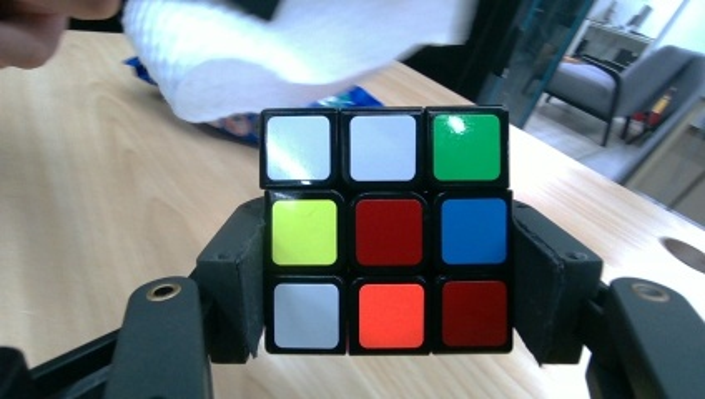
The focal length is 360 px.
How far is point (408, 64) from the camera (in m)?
1.526
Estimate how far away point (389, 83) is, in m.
0.530
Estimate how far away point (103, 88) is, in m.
0.314
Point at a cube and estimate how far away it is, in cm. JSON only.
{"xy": [386, 228], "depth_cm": 8.3}
